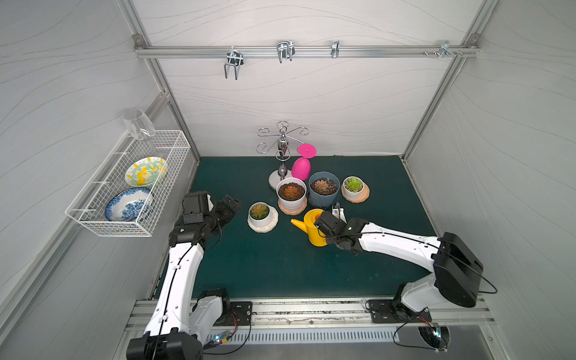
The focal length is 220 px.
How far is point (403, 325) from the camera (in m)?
0.64
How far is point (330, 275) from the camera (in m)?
0.83
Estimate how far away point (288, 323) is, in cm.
73.4
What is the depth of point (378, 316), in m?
0.74
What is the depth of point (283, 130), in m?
0.88
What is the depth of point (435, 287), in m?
0.50
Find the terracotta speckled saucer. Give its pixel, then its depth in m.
(290, 213), 0.998 m
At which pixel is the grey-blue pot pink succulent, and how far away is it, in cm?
(323, 186), 98.0 cm
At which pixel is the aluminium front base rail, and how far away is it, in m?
(312, 314), 0.762 m
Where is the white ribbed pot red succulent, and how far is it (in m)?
(291, 191), 0.958 m
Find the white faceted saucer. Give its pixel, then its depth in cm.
(274, 220), 98.3 cm
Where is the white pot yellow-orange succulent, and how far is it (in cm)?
(260, 213), 92.1 cm
